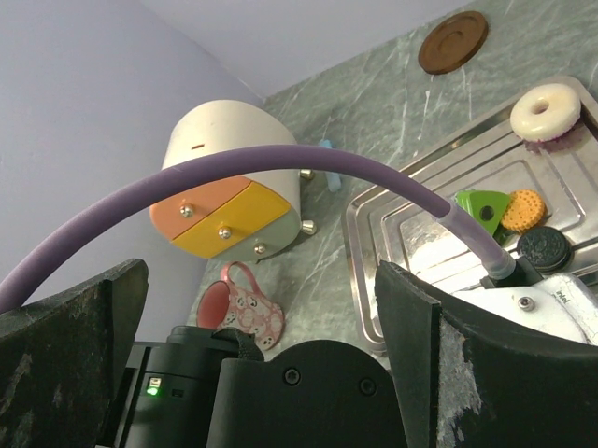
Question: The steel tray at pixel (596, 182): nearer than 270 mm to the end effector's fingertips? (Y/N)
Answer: N

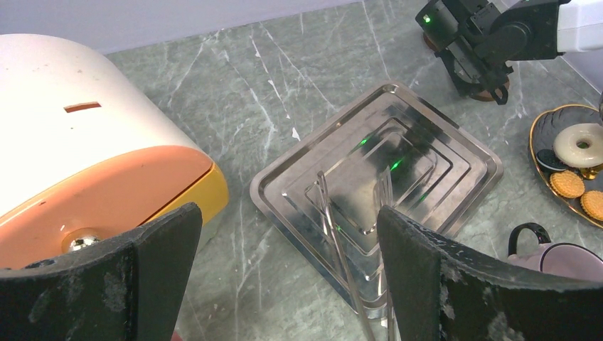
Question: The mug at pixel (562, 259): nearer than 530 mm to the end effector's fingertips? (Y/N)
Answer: Y

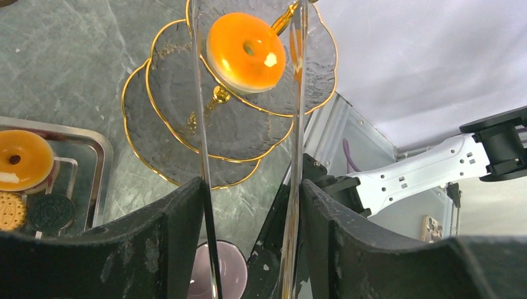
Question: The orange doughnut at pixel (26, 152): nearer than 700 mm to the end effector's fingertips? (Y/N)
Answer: Y

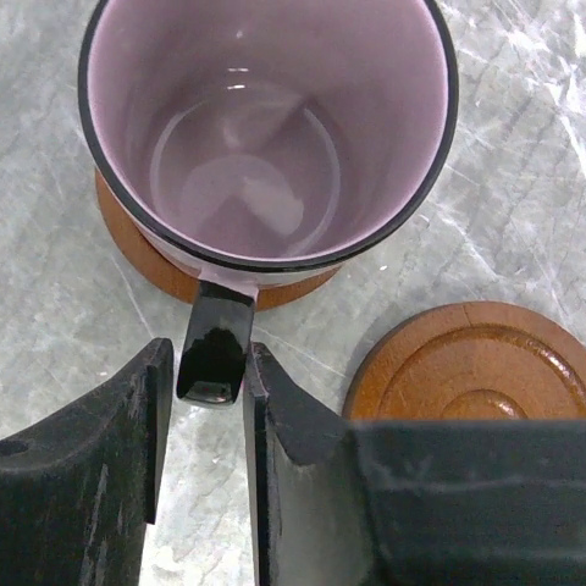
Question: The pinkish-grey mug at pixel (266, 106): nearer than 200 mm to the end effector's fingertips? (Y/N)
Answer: Y

